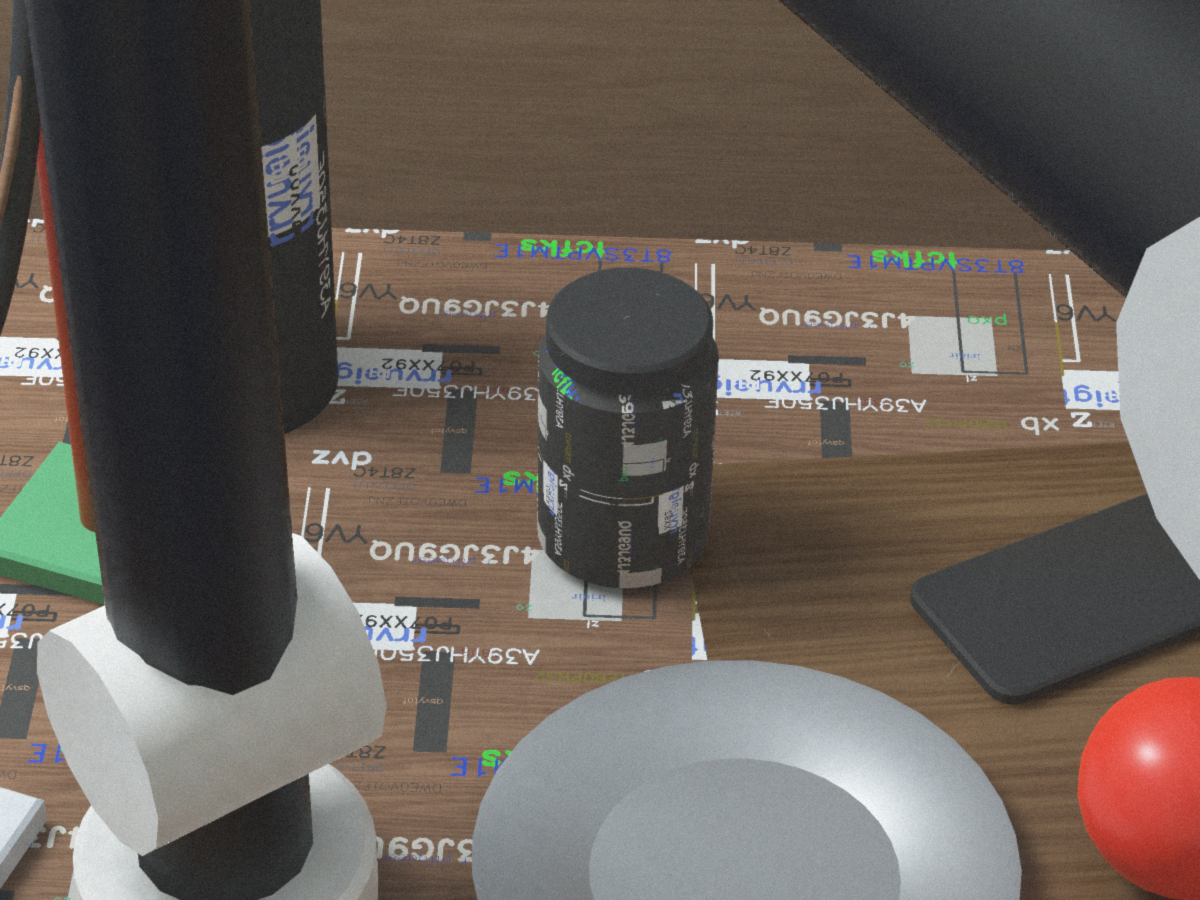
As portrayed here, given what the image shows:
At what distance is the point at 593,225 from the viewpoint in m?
1.818

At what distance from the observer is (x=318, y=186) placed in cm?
133.1

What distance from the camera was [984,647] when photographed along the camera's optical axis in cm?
128.8

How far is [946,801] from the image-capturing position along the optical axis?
1.219 metres

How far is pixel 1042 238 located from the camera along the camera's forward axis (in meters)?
1.815

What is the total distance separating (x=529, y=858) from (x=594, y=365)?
194mm

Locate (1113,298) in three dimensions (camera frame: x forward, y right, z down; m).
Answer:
(1.476, 0.238, -0.070)

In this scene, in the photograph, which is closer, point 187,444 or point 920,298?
point 187,444

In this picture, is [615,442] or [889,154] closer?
[615,442]

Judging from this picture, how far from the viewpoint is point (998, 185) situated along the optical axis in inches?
23.24

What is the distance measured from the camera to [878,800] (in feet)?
4.025

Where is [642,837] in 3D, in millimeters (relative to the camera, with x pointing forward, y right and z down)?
(1213, 16, 148)

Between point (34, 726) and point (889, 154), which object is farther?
point (889, 154)

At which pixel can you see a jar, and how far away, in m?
(626, 427), 1.256 m

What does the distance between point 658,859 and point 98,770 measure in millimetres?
224

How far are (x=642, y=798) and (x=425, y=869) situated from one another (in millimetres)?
89

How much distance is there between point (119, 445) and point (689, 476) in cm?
33.7

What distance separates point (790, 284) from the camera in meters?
1.479
